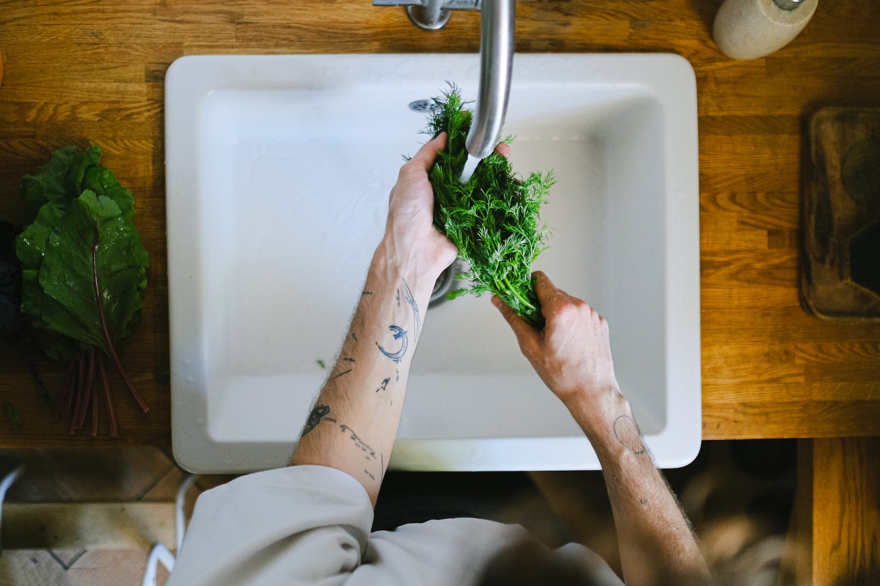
Q1. What's nearer the camera in this picture, the sink basin or the dark green leaf @ [81, 255]?
(A) the sink basin
(B) the dark green leaf
A1. (B) the dark green leaf

Q2. Find the distance between the bunch of green dill and the camera.
(A) 409mm
(B) 244mm
(C) 684mm
A2. (C) 684mm

Q3. Is distance camera to the spot at pixel [642, 79] smaller than 1000mm?
(A) No
(B) Yes
A3. (B) Yes

